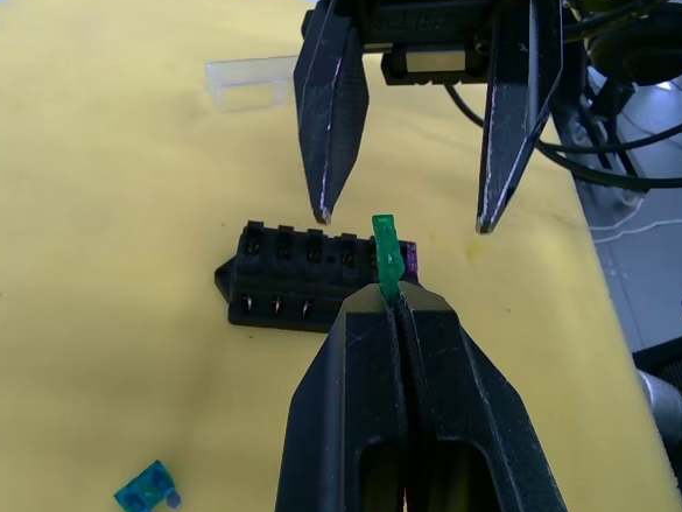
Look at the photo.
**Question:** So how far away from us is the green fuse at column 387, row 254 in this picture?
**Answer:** about 9.3 centimeters

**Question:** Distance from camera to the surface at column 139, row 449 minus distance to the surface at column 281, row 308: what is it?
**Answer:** about -3.9 centimeters

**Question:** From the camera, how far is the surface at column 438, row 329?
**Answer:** about 7.1 centimeters

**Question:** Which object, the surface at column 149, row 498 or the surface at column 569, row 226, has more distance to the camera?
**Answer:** the surface at column 569, row 226

